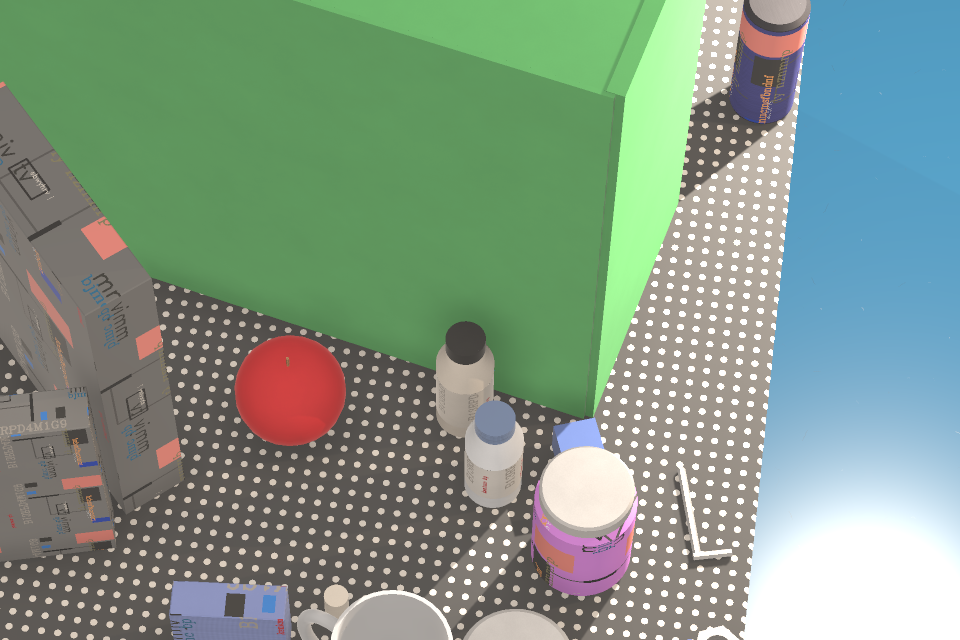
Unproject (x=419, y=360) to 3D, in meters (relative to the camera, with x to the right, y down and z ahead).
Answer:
(-0.047, 0.031, 2.157)

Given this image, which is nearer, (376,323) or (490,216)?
(490,216)

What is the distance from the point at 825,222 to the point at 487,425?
40.77 inches

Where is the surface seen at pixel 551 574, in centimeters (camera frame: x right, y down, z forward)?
(5.3, 18.8, 204.4)

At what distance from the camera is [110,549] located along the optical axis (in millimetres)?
2078

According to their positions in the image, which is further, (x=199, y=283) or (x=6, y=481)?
(x=199, y=283)

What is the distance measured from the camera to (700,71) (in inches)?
91.04

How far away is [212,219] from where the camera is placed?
2090 millimetres

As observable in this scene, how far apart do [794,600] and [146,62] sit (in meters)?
1.07

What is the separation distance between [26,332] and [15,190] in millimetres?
194

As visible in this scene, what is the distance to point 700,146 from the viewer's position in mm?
2273

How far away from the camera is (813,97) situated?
3.06m

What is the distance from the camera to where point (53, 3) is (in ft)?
6.30

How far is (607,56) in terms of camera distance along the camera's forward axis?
1.79 meters

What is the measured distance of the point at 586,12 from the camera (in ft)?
5.94

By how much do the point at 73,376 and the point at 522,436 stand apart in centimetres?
33.2
